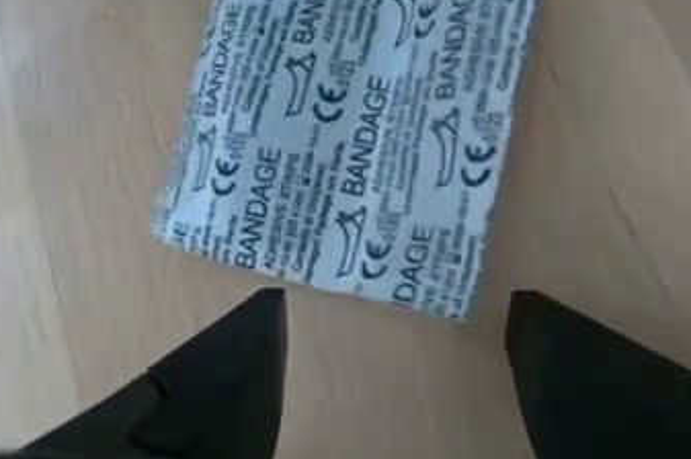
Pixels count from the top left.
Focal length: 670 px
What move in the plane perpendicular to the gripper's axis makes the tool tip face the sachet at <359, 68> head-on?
1 centimeter to the left / 4 centimeters up
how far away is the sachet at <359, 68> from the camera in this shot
13 centimeters
